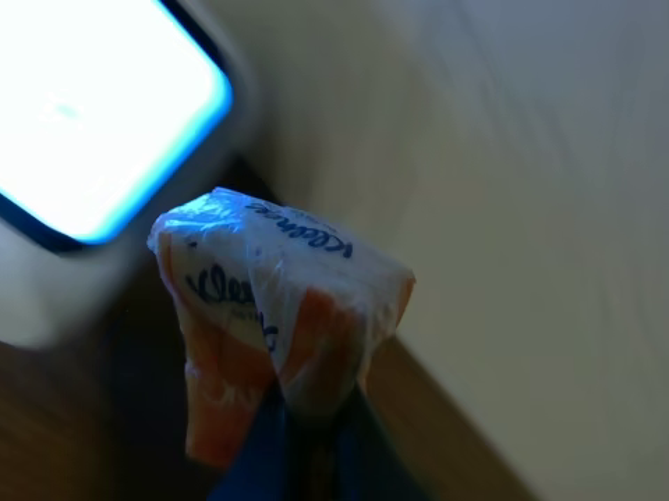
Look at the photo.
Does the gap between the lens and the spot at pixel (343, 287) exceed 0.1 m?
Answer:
no
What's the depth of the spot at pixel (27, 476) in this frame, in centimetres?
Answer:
approximately 16 cm
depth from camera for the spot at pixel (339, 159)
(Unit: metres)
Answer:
approximately 0.22 m
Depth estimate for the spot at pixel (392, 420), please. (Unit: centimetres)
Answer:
approximately 32 cm
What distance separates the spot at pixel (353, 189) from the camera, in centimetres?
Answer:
approximately 23 cm
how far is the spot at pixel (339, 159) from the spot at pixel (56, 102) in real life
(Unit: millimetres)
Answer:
approximately 127 mm
